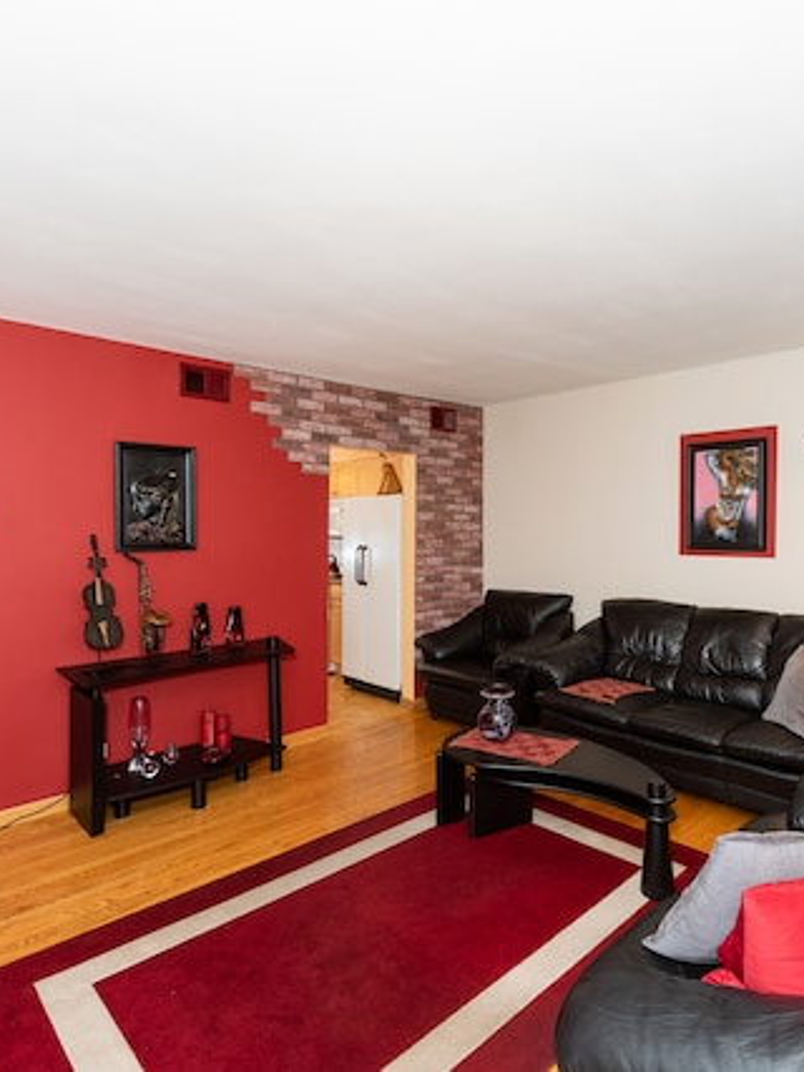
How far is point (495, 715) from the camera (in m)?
3.279
